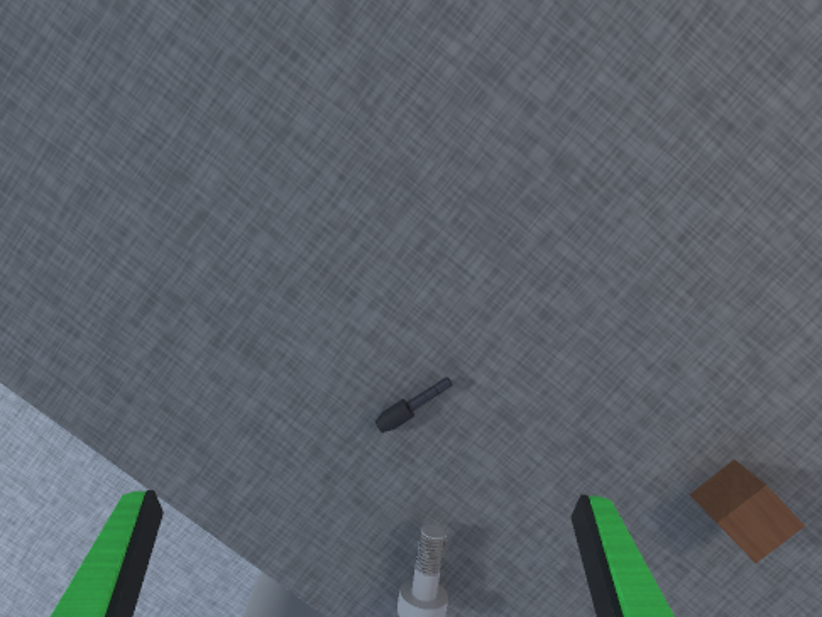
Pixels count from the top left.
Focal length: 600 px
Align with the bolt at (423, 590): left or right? right
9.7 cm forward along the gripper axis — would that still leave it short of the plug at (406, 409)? yes
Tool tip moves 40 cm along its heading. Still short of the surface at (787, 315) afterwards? no
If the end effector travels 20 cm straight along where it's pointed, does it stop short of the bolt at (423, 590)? no
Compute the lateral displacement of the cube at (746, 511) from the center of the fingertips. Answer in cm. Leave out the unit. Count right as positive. 20.6
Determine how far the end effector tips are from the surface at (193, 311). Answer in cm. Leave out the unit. 25.8
